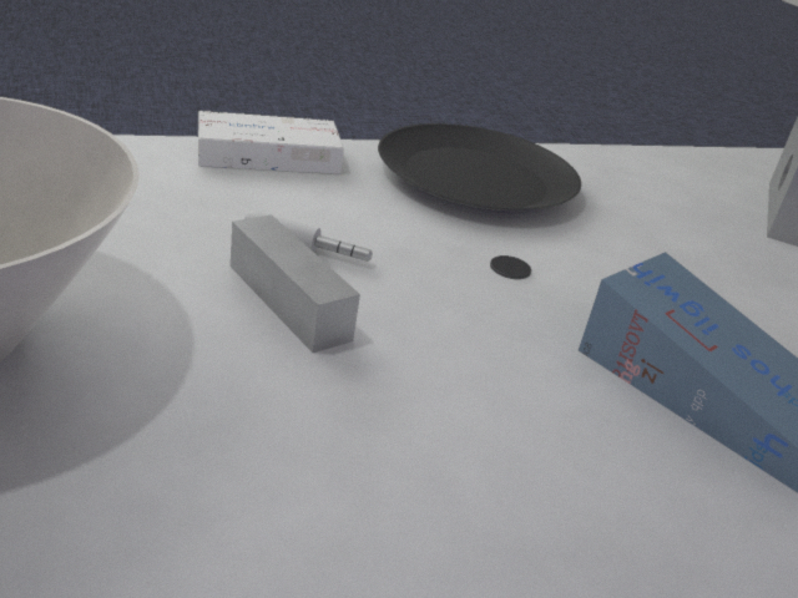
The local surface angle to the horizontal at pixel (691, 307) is 12°.
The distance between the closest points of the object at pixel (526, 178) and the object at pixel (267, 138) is 24mm.
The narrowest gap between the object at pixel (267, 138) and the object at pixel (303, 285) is 107mm.
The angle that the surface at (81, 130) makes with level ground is 61°.
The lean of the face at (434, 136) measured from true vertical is 63°.
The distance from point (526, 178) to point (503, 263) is 123mm.
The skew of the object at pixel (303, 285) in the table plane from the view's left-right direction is 54°.
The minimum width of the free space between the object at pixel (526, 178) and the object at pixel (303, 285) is 113mm.
